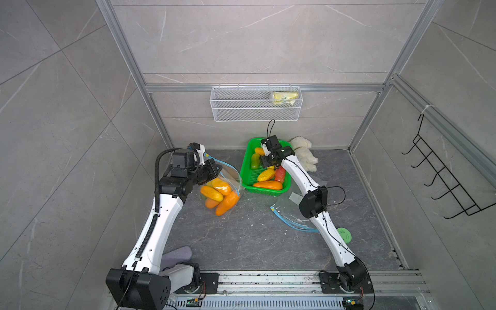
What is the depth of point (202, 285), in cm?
74.4
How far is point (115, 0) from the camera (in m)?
0.695
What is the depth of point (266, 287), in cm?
74.3
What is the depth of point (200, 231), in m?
0.892
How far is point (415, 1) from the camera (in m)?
0.702
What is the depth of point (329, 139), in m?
1.202
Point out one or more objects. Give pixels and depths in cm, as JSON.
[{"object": "yellow sponge in wire basket", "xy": [278, 97], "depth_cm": 86.9}]
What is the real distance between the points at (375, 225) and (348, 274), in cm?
37.8
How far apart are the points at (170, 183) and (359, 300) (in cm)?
81.4
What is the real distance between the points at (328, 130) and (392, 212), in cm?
55.6
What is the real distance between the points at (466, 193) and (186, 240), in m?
1.054
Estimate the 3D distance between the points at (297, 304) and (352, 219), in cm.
46.5
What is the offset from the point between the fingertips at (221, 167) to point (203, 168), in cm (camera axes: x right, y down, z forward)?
-4.6, 0.1, -10.5
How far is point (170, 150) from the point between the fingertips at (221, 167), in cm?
21.6
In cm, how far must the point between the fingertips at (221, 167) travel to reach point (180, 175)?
21.9
